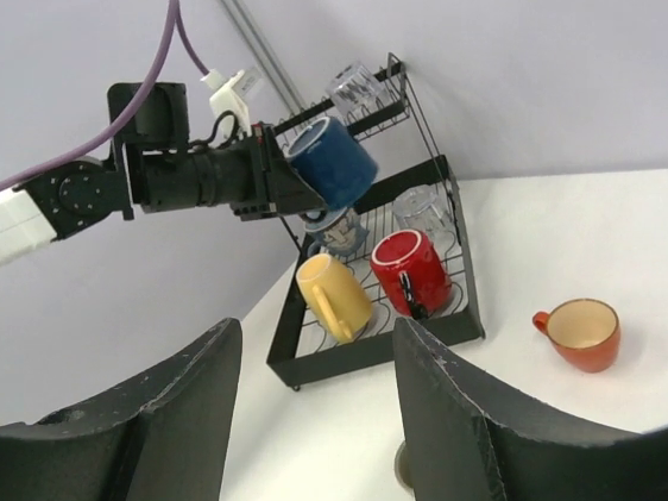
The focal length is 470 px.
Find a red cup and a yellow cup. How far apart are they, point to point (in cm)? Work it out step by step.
Red cup: pixel (405, 264), depth ≈ 57.5 cm
Yellow cup: pixel (336, 300), depth ≈ 62.8 cm
Gap in the image plane ≈ 9.7 cm
Depth gap = 62.8 - 57.5 = 5.3 cm
Total distance = sqrt(gap in the image plane^2 + depth gap^2) = sqrt(9.7^2 + 5.3^2) = 11.1 cm
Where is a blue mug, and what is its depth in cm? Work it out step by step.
Location: (326, 155)
Edges: (305, 130), (361, 197)
Size in pixels = sqrt((361 - 305)^2 + (197 - 130)^2) = 87 px
Actual size ≈ 10.5 cm
Depth = focal length * actual size / size in pixels = 470 * 10.5 / 87 = 56.7 cm
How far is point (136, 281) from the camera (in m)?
0.827
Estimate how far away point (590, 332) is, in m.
0.444
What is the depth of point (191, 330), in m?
0.901
